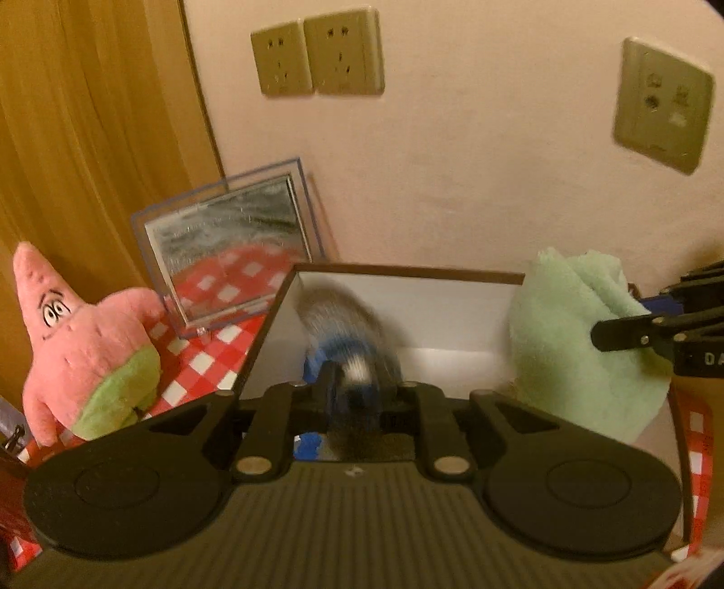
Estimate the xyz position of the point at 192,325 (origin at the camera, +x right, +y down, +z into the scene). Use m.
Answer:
(-0.211, 0.051, 0.406)

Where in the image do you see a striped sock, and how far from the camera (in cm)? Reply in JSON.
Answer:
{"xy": [349, 326], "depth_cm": 15.7}

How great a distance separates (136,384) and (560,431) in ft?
1.249

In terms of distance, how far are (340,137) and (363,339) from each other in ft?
0.909

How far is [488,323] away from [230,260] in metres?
0.303

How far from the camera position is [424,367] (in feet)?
1.154

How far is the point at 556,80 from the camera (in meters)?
0.194

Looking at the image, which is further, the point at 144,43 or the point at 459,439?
the point at 144,43

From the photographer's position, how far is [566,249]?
28.0 cm

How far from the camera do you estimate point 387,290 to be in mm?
319

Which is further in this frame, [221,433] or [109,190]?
[109,190]

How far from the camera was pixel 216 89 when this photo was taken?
1.311ft

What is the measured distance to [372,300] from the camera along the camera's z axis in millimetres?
333

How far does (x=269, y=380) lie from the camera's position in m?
0.275

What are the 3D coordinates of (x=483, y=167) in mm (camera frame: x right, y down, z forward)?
(121, -110, 284)

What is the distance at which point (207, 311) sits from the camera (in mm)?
409

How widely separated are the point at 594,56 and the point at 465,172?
0.562 ft

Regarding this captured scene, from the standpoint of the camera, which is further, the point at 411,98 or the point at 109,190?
the point at 109,190

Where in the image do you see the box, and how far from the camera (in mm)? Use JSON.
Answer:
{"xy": [407, 272], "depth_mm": 299}
